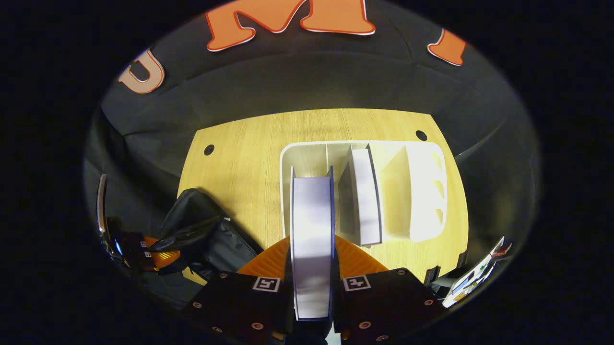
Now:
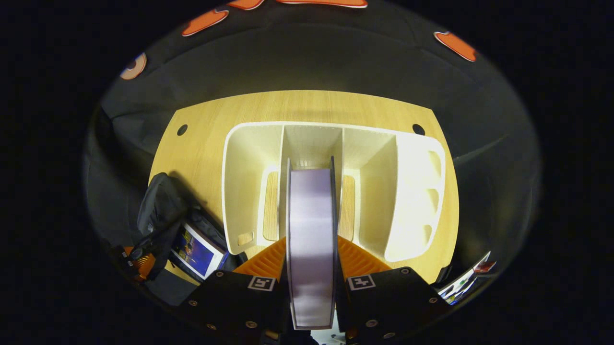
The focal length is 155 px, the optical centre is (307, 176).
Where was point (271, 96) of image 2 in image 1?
[293, 116]
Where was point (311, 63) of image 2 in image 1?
[328, 87]
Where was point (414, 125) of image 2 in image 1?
[417, 132]
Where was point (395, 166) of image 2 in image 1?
[406, 168]
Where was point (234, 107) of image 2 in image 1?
[259, 127]
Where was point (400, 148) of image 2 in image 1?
[409, 154]
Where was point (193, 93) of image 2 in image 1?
[217, 114]
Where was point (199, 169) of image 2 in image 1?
[234, 184]
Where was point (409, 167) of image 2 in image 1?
[417, 167]
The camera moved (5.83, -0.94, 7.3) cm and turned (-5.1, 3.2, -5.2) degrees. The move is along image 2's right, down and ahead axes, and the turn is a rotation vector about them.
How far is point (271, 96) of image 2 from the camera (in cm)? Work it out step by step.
In image 1: (293, 116)
Lens distortion: too large to triangulate
Depth by eye ≈ 42.5 cm
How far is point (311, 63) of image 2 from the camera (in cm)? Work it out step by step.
In image 1: (328, 87)
Lens distortion: too large to triangulate
Depth by eye ≈ 27.8 cm
